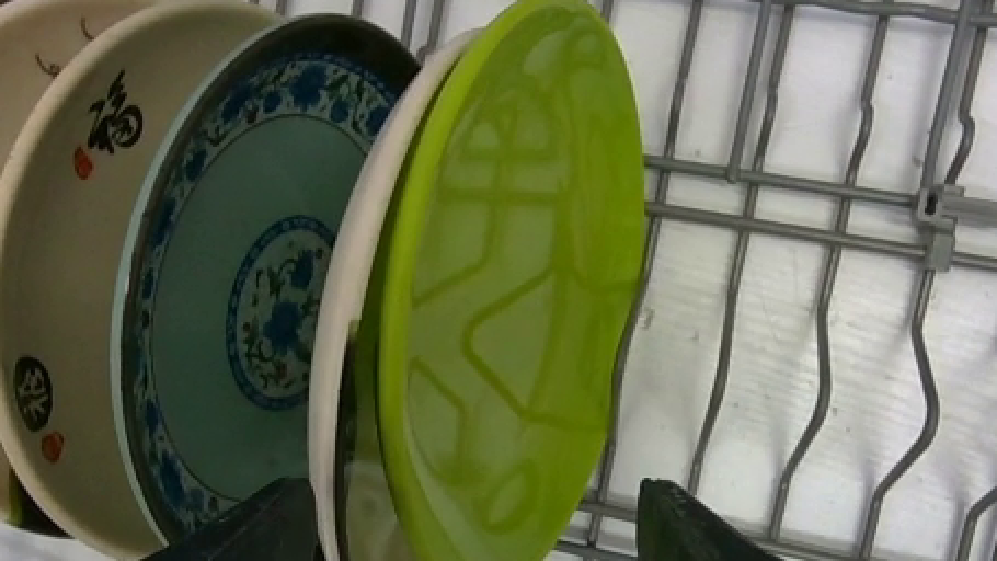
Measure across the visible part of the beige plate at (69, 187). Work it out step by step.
Real size ≈ 11.6 cm
Edges: (46, 513), (156, 8)
Size in pixels = √((156 − 46)² + (513 − 8)²) = 517 px
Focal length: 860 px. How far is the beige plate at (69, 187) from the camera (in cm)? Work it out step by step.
Distance from the camera = focal length × real size / size in pixels = 860 × 11.6 / 517 = 19.3 cm
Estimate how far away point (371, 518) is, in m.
0.175
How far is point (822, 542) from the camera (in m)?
0.278
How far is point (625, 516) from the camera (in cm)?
28.4
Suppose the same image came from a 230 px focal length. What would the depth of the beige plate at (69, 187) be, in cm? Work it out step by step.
Distance from the camera = focal length × real size / size in pixels = 230 × 11.6 / 517 = 5.2 cm
